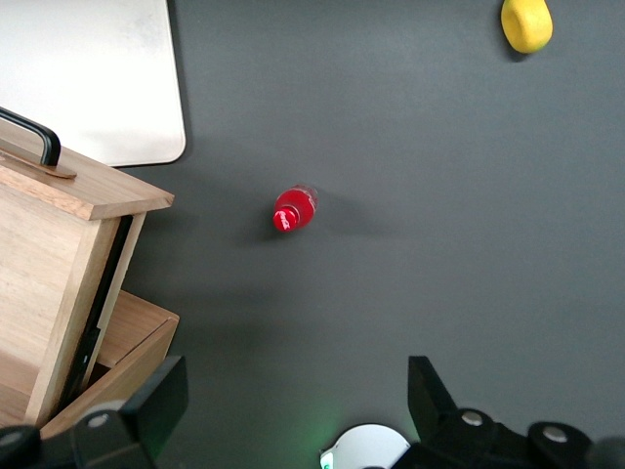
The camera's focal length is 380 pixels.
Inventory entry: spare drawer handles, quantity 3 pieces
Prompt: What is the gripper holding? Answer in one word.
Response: Nothing

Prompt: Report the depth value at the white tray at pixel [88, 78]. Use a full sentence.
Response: From the look of it, the white tray at pixel [88, 78] is 59.0 cm from the camera.

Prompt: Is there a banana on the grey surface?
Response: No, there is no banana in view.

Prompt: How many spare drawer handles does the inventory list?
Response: 3 pieces

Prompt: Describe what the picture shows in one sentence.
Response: A grey surface holds a small red bottle, a yellow fruit-like object, a pale flat panel and a wooden cabinet with an open drawer, with black gripper parts along the bottom edge.

